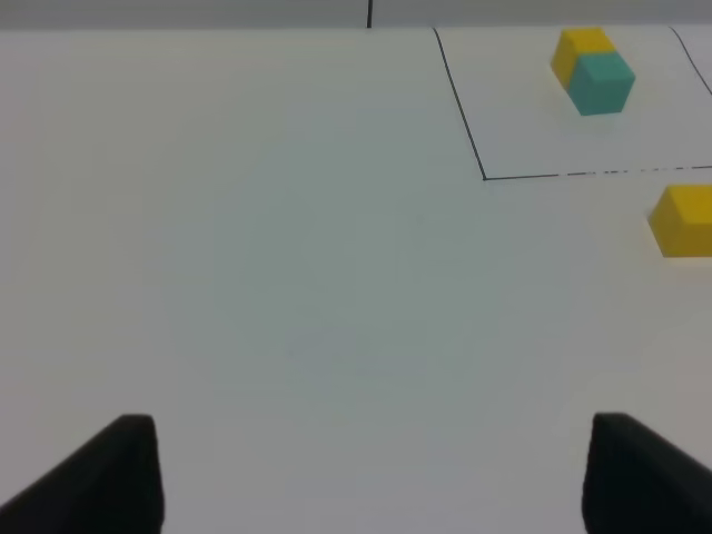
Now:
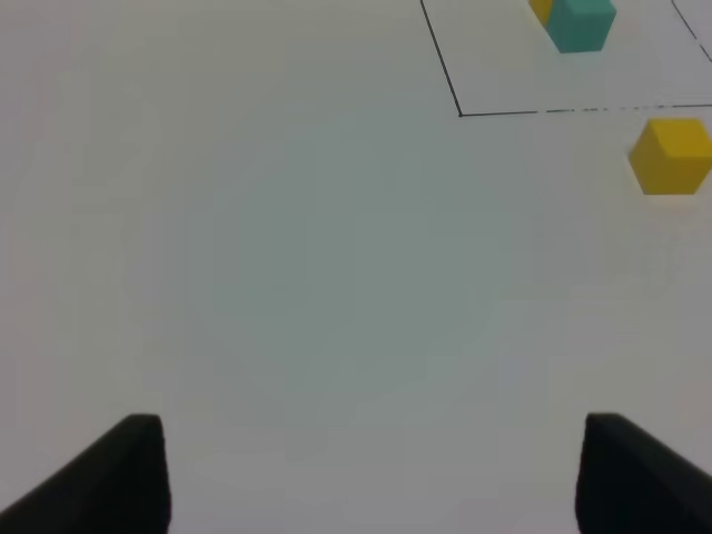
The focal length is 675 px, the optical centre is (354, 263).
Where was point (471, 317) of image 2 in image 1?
[495, 381]
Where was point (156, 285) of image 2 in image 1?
[199, 348]
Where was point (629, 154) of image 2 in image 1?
[648, 217]
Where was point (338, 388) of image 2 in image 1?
[369, 451]
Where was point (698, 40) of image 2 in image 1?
out of view
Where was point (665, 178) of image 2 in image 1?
[684, 243]
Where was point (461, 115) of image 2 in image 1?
[484, 178]
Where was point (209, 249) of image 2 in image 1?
[248, 313]
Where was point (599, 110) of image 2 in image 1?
[619, 173]
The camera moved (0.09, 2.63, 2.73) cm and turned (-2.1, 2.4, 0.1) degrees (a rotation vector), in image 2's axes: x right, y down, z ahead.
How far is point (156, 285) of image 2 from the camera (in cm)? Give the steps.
Same point in image 1: (199, 348)
Lens distortion: small
Corrected for the turn = (199, 348) rotated by (2.1, -2.4, -0.1) degrees = (170, 324)
Disparity in y = 324 - 285 = 39 px
Pixels from centre = 324 - 263 = 61 px
Depth = (focal length × move down - pixels from centre × move ahead) / disparity = (675 × 2.63 - 61 × 2.73) / 39 = (1775.25 - 166.53) / 39 = 1608.72 / 39 = 41.2 cm
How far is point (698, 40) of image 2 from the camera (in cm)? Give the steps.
Same point in image 1: out of view, so can't triangulate
Depth ≈ 62.6 cm
